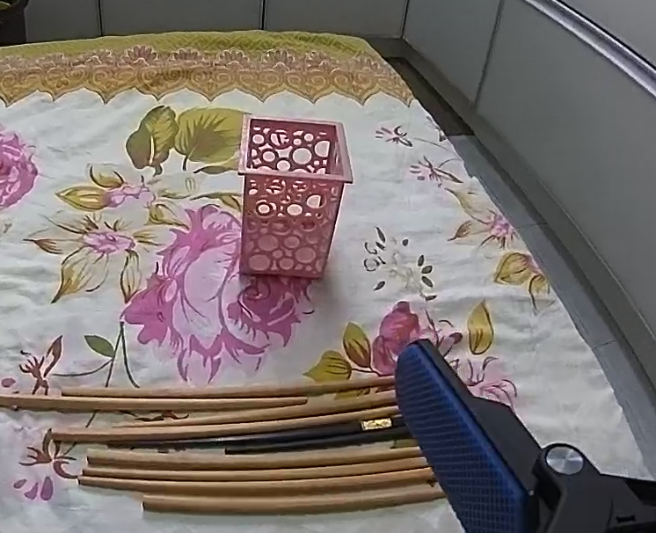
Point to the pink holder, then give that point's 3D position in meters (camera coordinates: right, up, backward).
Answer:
(289, 213), at (-0.027, 0.038, -0.384)

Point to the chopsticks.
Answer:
[249, 461]

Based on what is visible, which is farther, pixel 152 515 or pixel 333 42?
pixel 333 42

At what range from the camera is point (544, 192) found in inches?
40.14

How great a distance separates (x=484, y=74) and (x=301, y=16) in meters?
0.49

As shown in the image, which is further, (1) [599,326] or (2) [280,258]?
(1) [599,326]

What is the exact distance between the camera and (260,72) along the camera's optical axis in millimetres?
655

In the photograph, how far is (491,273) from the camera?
0.47 metres

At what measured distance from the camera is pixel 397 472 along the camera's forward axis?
0.32 metres

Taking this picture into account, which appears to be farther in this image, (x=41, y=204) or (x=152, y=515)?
(x=41, y=204)

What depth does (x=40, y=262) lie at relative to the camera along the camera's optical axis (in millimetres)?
386

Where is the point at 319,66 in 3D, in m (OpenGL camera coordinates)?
(-0.004, 0.260, -0.682)

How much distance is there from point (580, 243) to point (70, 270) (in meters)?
0.87

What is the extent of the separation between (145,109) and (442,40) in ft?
3.04

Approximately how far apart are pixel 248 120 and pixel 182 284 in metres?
0.14

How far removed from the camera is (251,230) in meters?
0.39

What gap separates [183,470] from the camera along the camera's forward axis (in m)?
0.30

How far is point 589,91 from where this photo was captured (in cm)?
83.7

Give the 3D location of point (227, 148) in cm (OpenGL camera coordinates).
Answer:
(-10.1, 12.0, -53.6)
